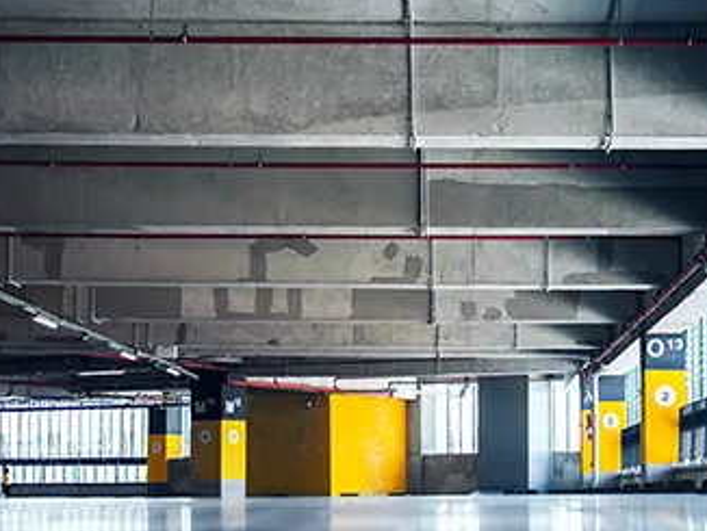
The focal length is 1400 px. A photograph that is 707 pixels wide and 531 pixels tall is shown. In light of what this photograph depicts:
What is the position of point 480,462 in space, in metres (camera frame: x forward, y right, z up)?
(36.16, 3.28, -5.12)

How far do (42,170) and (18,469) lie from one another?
3908cm

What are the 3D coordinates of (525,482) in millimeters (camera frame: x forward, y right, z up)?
(35548, 4402, -5558)

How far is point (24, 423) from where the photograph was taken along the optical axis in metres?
52.8

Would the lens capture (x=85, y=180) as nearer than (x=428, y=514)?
No

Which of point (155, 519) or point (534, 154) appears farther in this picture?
point (534, 154)

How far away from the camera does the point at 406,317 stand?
21.9 m

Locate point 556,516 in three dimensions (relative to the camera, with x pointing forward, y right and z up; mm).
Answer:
(6700, 979, -1220)

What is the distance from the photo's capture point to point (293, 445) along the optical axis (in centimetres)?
4036

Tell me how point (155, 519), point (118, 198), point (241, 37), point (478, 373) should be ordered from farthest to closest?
point (478, 373)
point (118, 198)
point (241, 37)
point (155, 519)

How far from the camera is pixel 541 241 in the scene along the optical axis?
18.5 m

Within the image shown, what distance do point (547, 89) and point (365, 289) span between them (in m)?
11.1

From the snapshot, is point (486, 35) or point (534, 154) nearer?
point (486, 35)

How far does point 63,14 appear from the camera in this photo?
1124 centimetres

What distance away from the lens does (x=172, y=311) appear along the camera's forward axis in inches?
908

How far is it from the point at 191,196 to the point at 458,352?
1440 cm

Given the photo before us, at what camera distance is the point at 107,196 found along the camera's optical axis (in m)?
15.0

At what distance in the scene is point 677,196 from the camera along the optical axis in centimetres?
1543

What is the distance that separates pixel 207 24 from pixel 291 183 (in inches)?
146

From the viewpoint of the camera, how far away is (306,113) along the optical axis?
11279mm

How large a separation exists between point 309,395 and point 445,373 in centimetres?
754

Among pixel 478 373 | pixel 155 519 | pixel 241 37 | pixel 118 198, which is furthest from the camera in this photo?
pixel 478 373

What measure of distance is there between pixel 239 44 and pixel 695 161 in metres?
5.93
